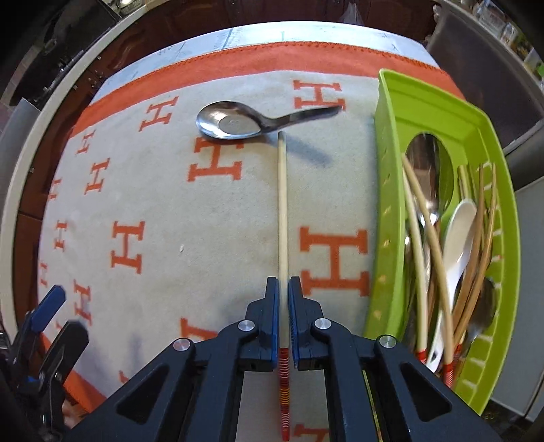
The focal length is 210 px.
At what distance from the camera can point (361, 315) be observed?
12.4 centimetres

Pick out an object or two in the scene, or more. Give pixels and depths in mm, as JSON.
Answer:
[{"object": "single chopstick", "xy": [281, 204], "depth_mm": 139}, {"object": "cloth", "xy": [163, 204], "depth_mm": 152}, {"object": "metal spoon", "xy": [235, 122], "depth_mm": 153}, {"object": "white spoon", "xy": [455, 238], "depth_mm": 104}, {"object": "green tray", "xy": [390, 204], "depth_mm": 105}]

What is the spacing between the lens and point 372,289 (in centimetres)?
12.4

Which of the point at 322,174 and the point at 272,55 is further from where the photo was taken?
the point at 272,55

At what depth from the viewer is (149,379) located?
0.148 ft

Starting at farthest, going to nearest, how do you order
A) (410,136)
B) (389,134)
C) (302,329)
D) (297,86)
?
1. (297,86)
2. (410,136)
3. (389,134)
4. (302,329)

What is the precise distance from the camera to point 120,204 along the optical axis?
15.9 centimetres

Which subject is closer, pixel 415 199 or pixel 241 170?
pixel 415 199

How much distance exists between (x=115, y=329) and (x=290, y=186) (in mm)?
210

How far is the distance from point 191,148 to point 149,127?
0.264ft

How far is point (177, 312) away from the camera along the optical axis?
0.135 meters

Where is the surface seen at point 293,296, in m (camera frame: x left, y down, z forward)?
(-0.006, 0.031, 0.100)

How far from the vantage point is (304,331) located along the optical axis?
0.255 feet

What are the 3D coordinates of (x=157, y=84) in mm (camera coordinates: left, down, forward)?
(170, -205, 193)

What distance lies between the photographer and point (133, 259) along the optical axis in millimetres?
147

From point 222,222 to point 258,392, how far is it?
0.424 feet

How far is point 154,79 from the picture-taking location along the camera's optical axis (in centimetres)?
19.7

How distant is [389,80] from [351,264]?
0.456ft
